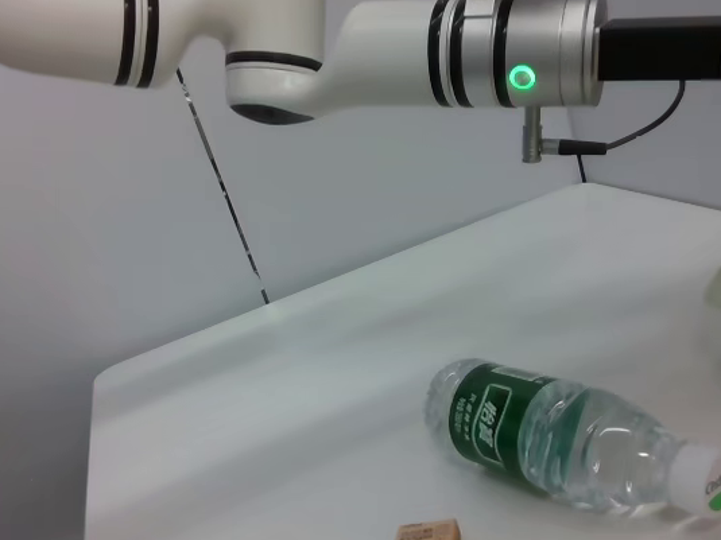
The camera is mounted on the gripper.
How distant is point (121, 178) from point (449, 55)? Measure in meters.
About 0.512 meters
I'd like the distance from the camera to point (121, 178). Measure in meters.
About 0.853 meters
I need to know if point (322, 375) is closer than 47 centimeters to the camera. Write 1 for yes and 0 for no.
0
